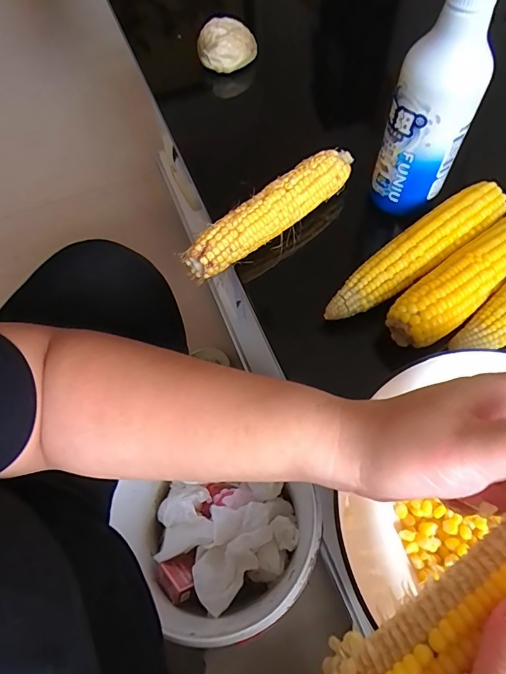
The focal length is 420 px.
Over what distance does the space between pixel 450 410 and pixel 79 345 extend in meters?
0.211

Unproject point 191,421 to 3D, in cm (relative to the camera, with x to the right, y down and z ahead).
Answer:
(-3.3, 4.5, 22.5)

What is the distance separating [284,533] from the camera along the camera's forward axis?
62.8cm

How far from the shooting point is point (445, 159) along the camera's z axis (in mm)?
363

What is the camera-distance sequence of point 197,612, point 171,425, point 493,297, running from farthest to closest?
point 197,612, point 493,297, point 171,425

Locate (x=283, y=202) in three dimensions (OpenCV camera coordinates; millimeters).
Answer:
(28, -124, 388)

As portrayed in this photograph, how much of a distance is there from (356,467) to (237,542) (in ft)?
1.550

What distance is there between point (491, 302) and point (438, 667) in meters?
0.263

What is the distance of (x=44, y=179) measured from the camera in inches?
42.43

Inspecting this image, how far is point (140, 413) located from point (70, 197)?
1.112 meters

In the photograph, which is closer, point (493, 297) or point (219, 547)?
point (493, 297)

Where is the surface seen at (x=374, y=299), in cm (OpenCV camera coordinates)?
(10.1, -3.1, 35.0)

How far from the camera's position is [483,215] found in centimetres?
37.1

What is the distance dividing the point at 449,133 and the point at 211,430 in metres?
0.306

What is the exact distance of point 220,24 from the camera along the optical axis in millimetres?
526

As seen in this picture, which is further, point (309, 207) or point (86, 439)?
point (309, 207)

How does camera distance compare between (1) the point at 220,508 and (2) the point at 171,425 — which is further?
(1) the point at 220,508

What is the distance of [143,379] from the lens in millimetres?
242

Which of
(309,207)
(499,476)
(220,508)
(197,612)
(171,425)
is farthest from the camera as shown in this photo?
(220,508)

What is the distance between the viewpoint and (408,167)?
0.374 meters

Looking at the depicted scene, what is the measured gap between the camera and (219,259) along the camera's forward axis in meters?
0.376

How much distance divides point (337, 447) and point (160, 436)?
0.099 meters

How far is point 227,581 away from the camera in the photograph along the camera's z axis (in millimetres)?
572
